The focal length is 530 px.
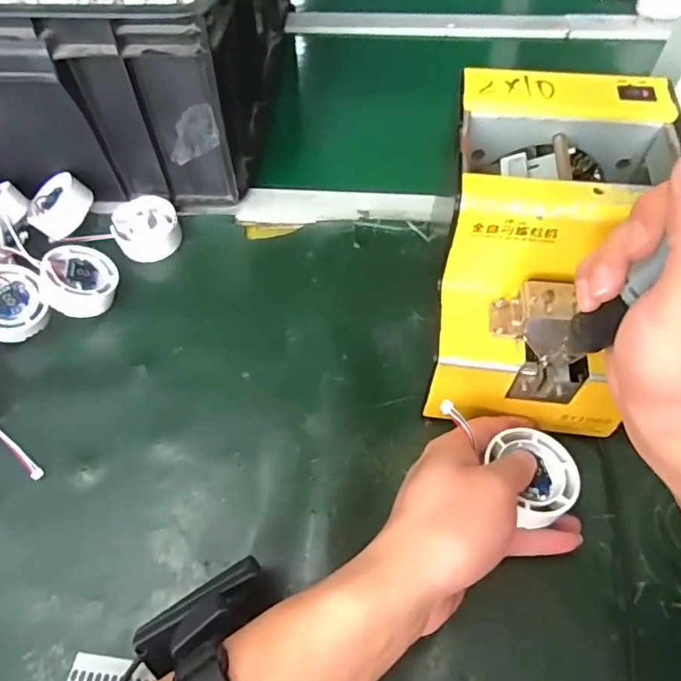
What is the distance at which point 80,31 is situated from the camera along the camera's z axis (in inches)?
14.00

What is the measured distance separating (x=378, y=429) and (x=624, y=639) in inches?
7.07

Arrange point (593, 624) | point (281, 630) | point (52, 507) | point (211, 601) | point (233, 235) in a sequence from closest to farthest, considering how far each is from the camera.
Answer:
point (281, 630) < point (211, 601) < point (593, 624) < point (52, 507) < point (233, 235)

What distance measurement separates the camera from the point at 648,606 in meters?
0.297

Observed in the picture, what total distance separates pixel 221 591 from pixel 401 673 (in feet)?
0.350

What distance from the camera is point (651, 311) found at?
196 mm

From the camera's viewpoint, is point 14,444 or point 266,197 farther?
point 266,197

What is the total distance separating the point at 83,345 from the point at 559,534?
0.361 meters

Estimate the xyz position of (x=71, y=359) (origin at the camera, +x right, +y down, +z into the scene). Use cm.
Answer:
(-20.9, 1.5, 40.4)

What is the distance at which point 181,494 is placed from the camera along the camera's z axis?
0.342 metres

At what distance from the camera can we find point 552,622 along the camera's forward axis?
0.970ft

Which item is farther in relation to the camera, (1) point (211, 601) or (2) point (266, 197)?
(2) point (266, 197)

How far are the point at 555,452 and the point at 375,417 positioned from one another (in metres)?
0.116

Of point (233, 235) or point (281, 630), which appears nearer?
point (281, 630)

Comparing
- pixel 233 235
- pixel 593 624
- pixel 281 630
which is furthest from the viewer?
pixel 233 235

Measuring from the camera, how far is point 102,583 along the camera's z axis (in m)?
0.312

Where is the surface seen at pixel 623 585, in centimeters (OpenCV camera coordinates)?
(16.2, 14.0, 30.4)

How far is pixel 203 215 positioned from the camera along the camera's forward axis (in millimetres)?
477

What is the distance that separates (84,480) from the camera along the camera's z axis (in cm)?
34.5

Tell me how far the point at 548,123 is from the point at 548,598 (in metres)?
0.277

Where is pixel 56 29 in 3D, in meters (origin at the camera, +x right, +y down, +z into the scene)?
(-0.191, -0.209, 0.355)

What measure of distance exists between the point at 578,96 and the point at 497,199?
103mm

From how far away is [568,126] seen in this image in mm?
322
